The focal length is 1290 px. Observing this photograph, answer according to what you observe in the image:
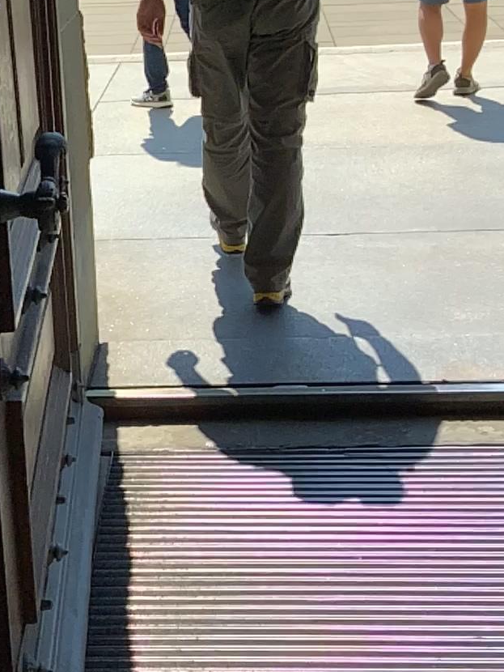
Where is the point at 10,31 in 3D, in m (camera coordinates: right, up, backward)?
(-0.33, 0.41, -1.72)

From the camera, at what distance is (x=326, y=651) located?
2357 mm

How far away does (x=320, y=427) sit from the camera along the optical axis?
319 cm

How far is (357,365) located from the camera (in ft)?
11.3

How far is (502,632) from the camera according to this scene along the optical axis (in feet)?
7.92

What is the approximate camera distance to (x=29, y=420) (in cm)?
197

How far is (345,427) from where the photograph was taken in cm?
319

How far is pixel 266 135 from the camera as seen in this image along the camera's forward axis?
391 centimetres

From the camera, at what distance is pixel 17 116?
5.87 ft

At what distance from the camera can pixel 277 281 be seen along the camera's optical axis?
395 cm
